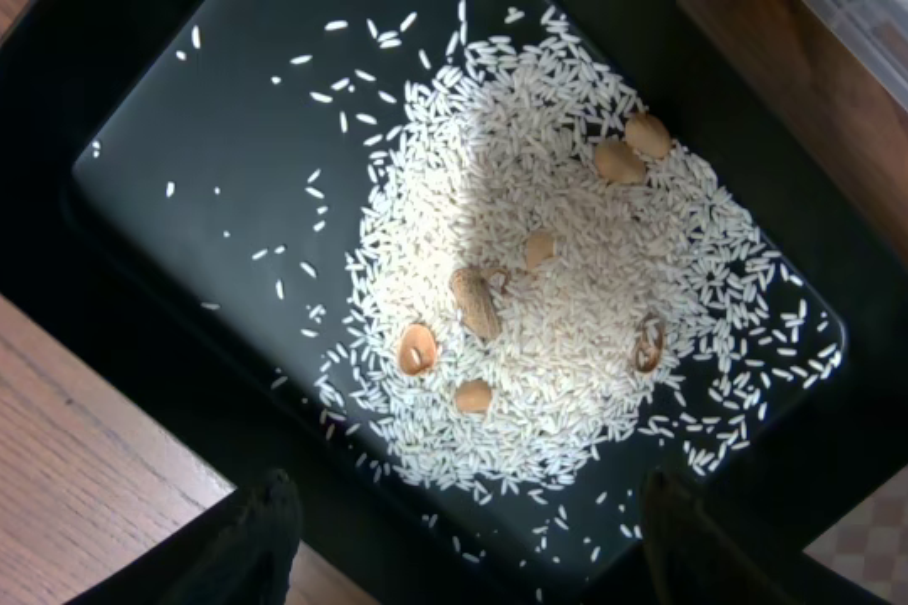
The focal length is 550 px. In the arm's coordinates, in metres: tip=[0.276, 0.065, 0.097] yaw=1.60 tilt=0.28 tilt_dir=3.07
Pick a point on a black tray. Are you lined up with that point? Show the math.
Black tray: at (10, 215)
Spot straight below the gripper: (453, 346)
Offset right in the image ≈ -0.141 m
Offset up in the image ≈ 0.045 m
Image right, in the arm's axes = (cos(yaw), sin(yaw)) = (cos(1.60), sin(1.60)) = (-0.029, 1.000)
Image up, in the arm's axes = (-sin(yaw), cos(yaw)) = (-1.000, -0.029)
Move = offset right × image right + offset up × image up = -0.141 × (-0.029, 1.000) + 0.045 × (-1.000, -0.029) = (-0.041, -0.142) m
Goal = tip + move = (0.276, 0.065) + (-0.041, -0.142) = (0.235, -0.077) m
Length of the move = √((-0.041)² + (-0.142)²) = 0.148 m
Lined up (within 0.02 m)? 0.148 ≥ 0.02, so no
